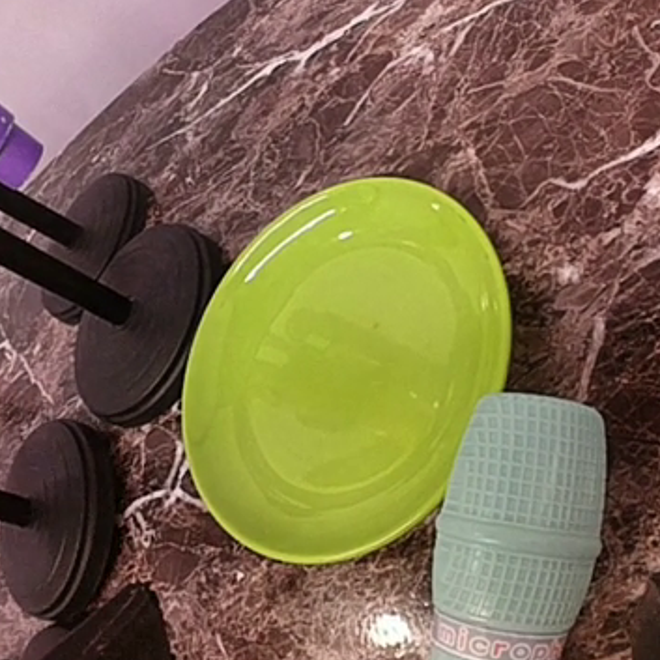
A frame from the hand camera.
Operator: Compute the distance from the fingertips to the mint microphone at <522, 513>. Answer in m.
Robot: 0.063m.
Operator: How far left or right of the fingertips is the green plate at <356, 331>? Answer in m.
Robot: Left 0.018m.
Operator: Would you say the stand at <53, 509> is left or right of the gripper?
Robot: Left.
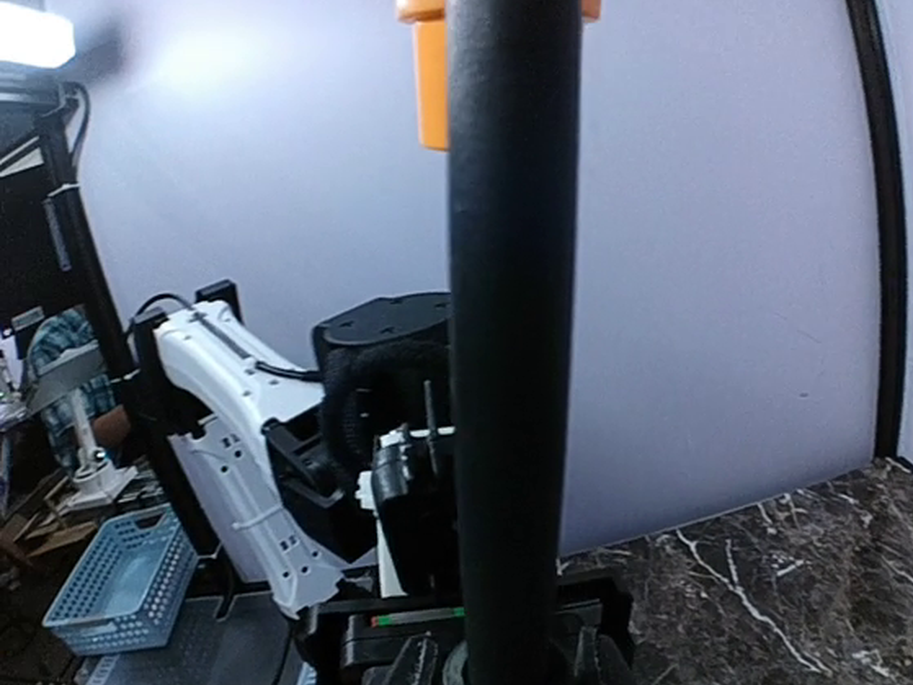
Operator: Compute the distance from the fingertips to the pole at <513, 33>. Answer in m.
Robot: 0.096m.
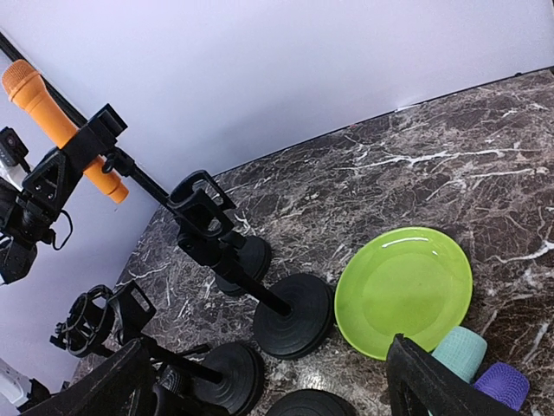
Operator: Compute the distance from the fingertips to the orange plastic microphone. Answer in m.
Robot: 0.355m.
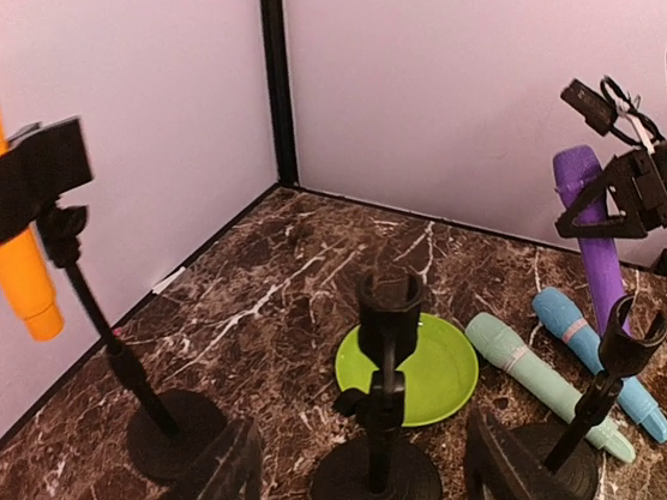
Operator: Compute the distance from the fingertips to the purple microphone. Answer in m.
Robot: 0.312m.
